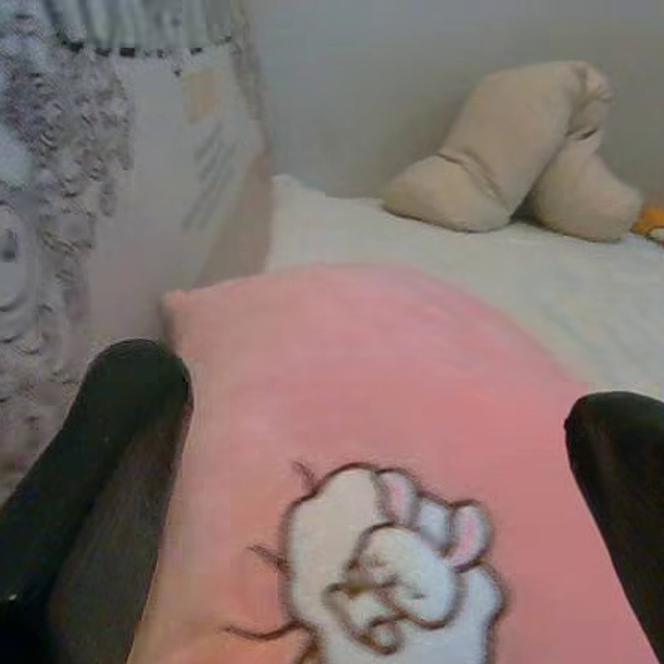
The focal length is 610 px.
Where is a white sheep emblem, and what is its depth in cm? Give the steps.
Pixel: (393, 590)
Edge pixels: (277, 565), (497, 619)
Size in pixels = sqrt((497 - 277)**2 + (619 - 565)**2) = 227 px
Physical size ~ 7.1 cm
Depth = focal length * physical size / size in pixels = 610 * 7.1 / 227 = 19.1 cm
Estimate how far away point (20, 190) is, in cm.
22.6
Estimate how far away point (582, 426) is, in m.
0.10
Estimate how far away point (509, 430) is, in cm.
24.2
